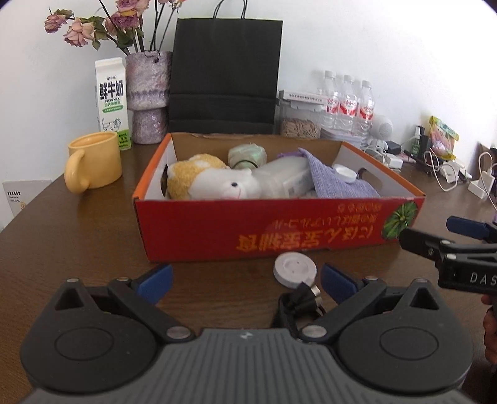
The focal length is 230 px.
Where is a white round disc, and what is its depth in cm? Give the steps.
Pixel: (295, 269)
Edge pixels: (273, 265), (316, 275)
Span in the image = sqrt((316 - 273)^2 + (275 - 265)^2) = 44 px
Physical span ≈ 4.1 cm
Depth = focal length * physical span / span in the image = 230 * 4.1 / 44 = 21.4 cm
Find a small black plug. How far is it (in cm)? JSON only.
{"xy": [303, 300], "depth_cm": 16.9}
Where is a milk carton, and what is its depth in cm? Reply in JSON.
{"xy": [112, 103], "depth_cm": 42.6}
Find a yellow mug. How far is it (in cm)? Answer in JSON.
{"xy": [93, 162], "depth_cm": 30.3}
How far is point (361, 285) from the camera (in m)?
0.09
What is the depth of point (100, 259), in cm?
20.2
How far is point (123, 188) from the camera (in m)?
0.33
